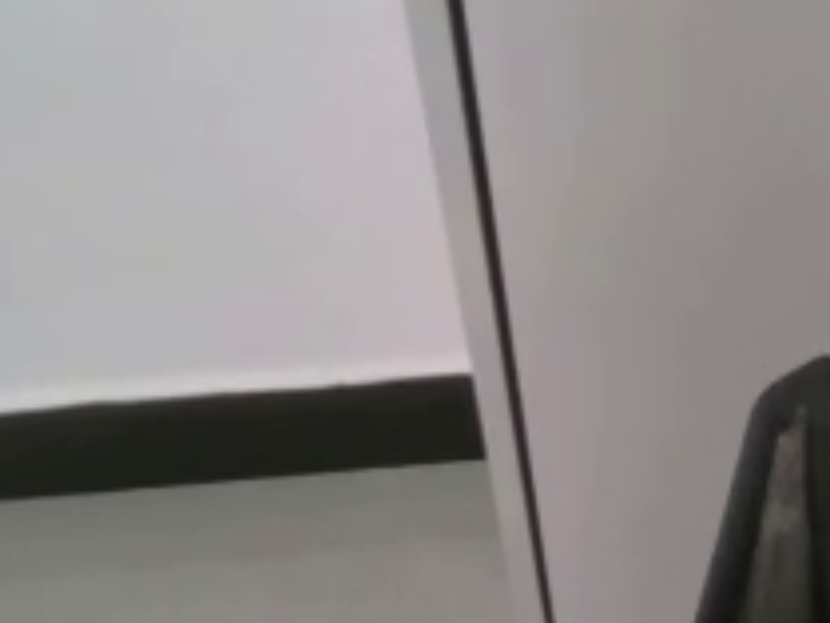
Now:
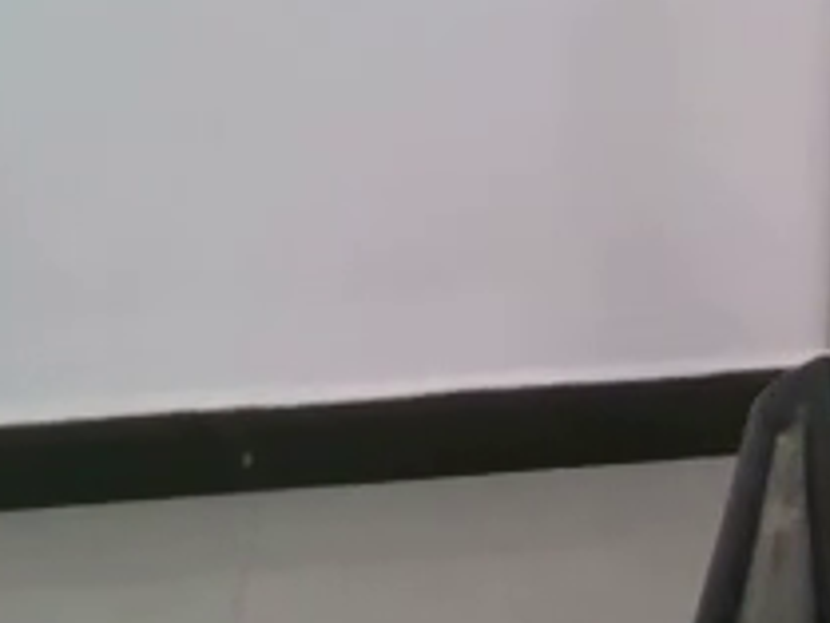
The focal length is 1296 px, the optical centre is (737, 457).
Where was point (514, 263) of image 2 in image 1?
[99, 265]
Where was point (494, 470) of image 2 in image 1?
[134, 487]
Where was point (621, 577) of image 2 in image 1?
[265, 619]
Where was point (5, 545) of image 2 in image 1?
out of view
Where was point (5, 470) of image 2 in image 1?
out of view
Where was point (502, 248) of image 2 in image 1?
[79, 247]
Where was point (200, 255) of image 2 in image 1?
out of view
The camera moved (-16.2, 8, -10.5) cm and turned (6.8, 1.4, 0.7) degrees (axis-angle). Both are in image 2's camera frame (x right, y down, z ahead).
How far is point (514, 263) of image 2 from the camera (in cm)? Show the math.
Same point in image 1: (99, 265)
Lens distortion: small
With the camera's turn undone = (99, 265) rotated by (-6.8, -1.4, -0.7) degrees = (65, 427)
Parallax in x = 65 − 514 = -449 px
Pixels from centre = 65 − 737 = -672 px
Depth = (focal length × move right − pixels from centre × move ahead) ÷ parallax = (1296 × (-16.2) − (-672) × (-10.5)) ÷ (-449) = (-20995.2 − 7056) ÷ (-449) = -28051.2 ÷ (-449) = 62.5 cm
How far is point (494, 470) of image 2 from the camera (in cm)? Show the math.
Same point in image 1: (134, 487)
Lens distortion: small
With the camera's turn undone = (134, 487) rotated by (-6.8, -1.4, -0.7) degrees = (90, 651)
Parallax in x = 90 − 494 = -404 px
Pixels from centre = 90 − 737 = -647 px
Depth = (focal length × move right − pixels from centre × move ahead) ÷ parallax = (1296 × (-16.2) − (-647) × (-10.5)) ÷ (-404) = (-20995.2 − 6793.5) ÷ (-404) = -27788.7 ÷ (-404) = 68.8 cm
